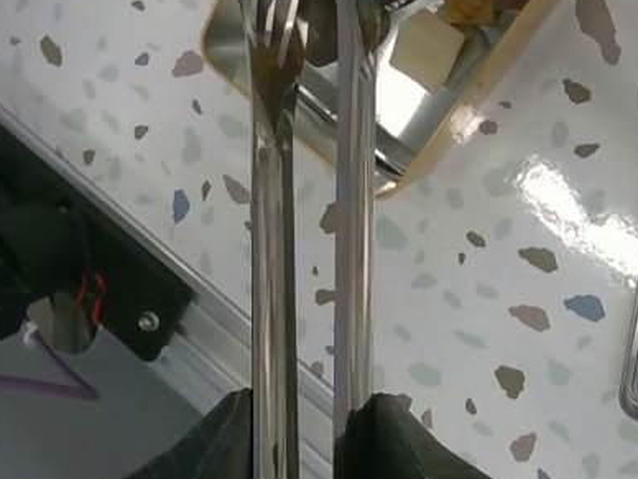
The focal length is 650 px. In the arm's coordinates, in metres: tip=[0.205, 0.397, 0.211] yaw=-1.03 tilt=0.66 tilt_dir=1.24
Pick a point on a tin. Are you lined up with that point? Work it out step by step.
Tin: at (502, 74)
Where the gripper would land if lowered straight down: (312, 407)
Offset right in the image: about -0.004 m
Offset up in the image: about 0.070 m
Image right, in the arm's axes = (cos(yaw), sin(yaw)) = (cos(-1.03), sin(-1.03)) = (0.515, -0.857)
Image up, in the arm's axes = (-sin(yaw), cos(yaw)) = (0.857, 0.515)
Move = offset right * image right + offset up * image up = -0.004 * (0.515, -0.857) + 0.070 * (0.857, 0.515) = (0.058, 0.039) m
Goal = tip + move = (0.205, 0.397) + (0.058, 0.039) = (0.263, 0.436) m
Length of the move = sqrt(0.058^2 + 0.039^2) = 0.070 m
Lined up (within 0.02 m)? 0.070 >= 0.02, so no
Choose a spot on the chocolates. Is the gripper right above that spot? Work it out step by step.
Chocolates: at (428, 40)
Where the gripper would land if lowered straight down: (312, 407)
Offset right in the image: about -0.033 m (as if seen from straight overhead; perspective puts the point's pixel right of the landing spot)
Offset up in the image: about 0.084 m
Image right, in the arm's axes = (cos(yaw), sin(yaw)) = (cos(-1.03), sin(-1.03)) = (0.515, -0.857)
Image up, in the arm's axes = (-sin(yaw), cos(yaw)) = (0.857, 0.515)
Move = offset right * image right + offset up * image up = -0.033 * (0.515, -0.857) + 0.084 * (0.857, 0.515) = (0.055, 0.072) m
Goal = tip + move = (0.205, 0.397) + (0.055, 0.072) = (0.260, 0.469) m
Length of the move = sqrt(0.055^2 + 0.072^2) = 0.091 m
Lined up (within 0.02 m)? 0.091 >= 0.02, so no
